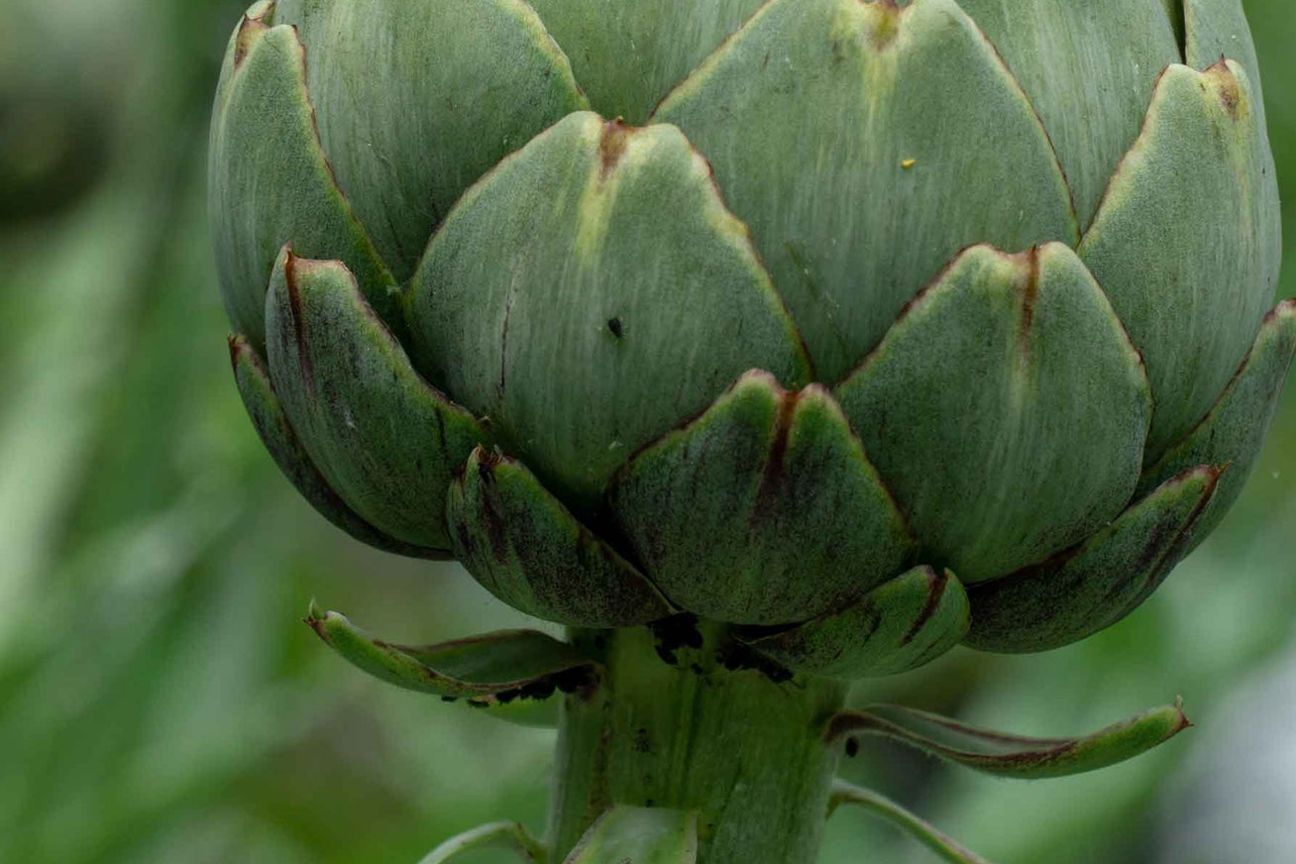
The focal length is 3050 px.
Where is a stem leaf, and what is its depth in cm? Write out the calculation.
Location: (1014, 746)
Edge pixels: (826, 731), (1180, 731)
Apparent size = 1180 − 826 = 354 px
Real size ≈ 3.4 cm
Distance from the camera = focal length × real size / apparent size = 3050 × 3.4 / 354 = 29.3 cm
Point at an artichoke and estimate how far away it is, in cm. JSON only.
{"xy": [754, 184], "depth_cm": 27.0}
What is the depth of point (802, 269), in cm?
27.0
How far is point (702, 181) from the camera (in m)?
0.267
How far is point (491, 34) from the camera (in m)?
0.277
